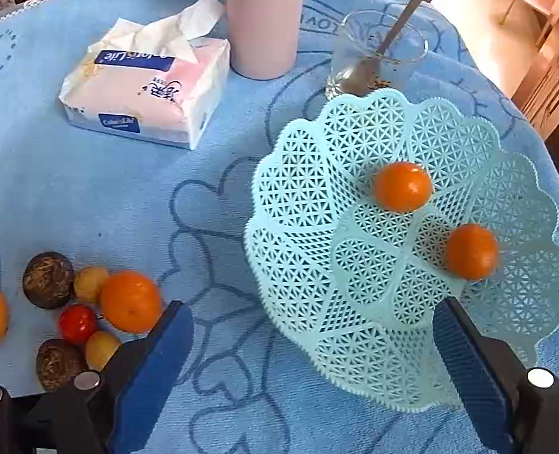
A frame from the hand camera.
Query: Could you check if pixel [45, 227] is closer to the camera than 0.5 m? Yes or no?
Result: Yes
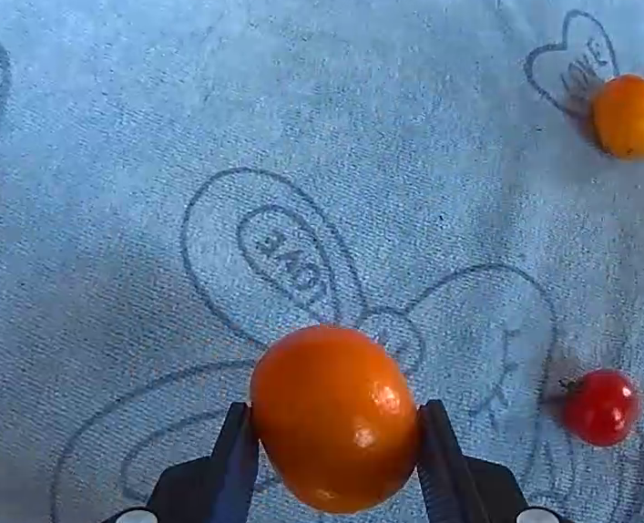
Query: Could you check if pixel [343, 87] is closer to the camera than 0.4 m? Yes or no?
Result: Yes
